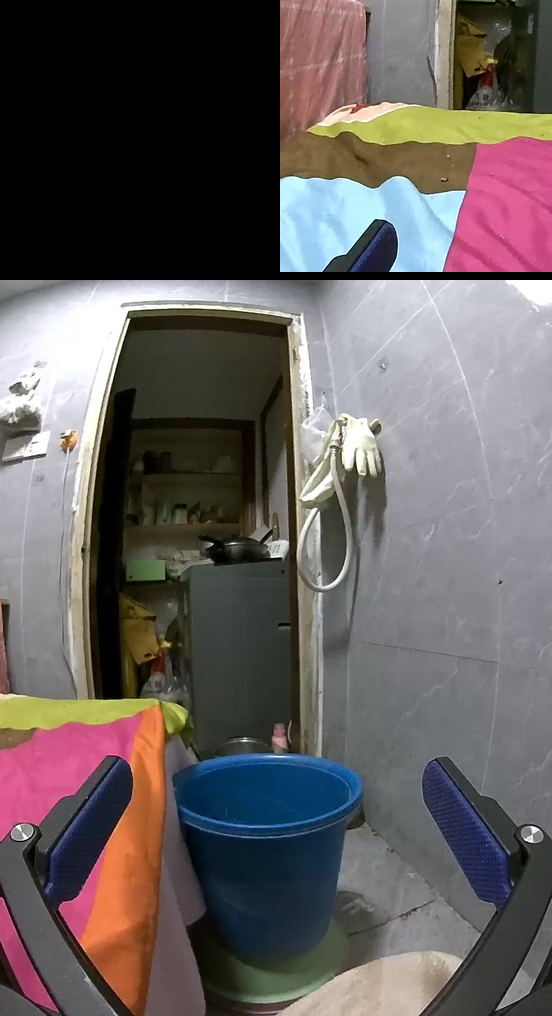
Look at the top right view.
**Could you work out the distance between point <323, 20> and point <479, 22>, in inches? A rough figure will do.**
Estimated: 61 inches.

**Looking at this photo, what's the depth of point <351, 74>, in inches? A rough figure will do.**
It's about 30 inches away.

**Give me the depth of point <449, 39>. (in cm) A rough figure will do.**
It's about 89 centimeters away.

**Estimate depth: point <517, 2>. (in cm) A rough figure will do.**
Point <517, 2> sits about 147 centimeters away.

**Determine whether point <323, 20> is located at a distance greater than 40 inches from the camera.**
no

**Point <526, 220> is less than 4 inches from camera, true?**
no

